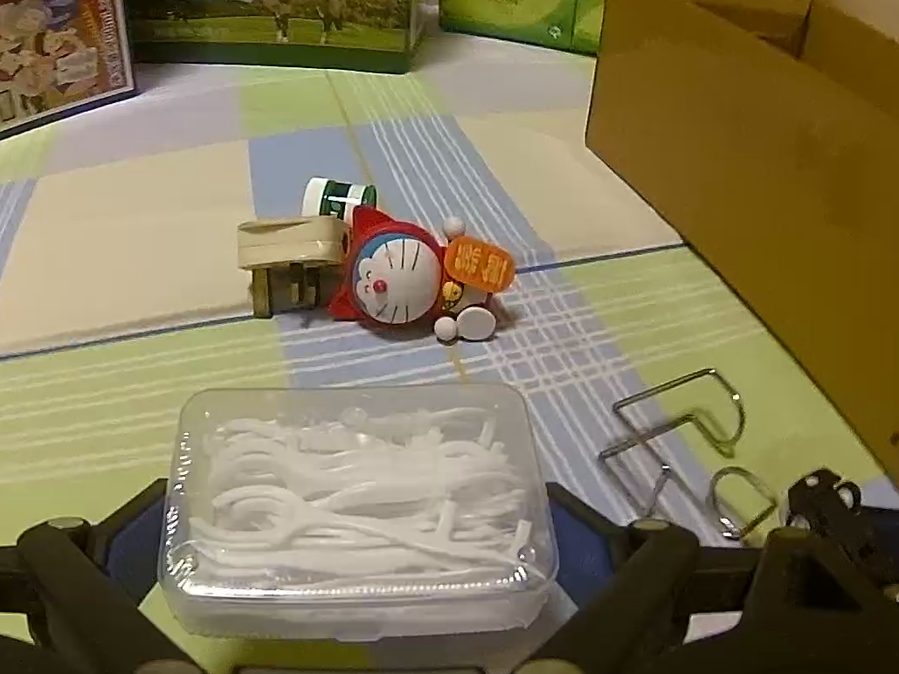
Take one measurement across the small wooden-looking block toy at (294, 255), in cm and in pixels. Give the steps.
Real size ~ 4.2 cm
Opposite edges: (292, 218), (297, 307)
Size in pixels = sqrt((297 - 292)**2 + (307 - 218)**2) = 89 px
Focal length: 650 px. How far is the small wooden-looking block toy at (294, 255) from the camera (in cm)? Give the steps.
Distance = focal length * real size / size in pixels = 650 * 4.2 / 89 = 30.7 cm
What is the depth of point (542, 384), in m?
0.269
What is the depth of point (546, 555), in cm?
12.0
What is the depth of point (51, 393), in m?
0.265
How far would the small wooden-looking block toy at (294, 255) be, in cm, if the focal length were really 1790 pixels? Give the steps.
Distance = focal length * real size / size in pixels = 1790 * 4.2 / 89 = 84.5 cm
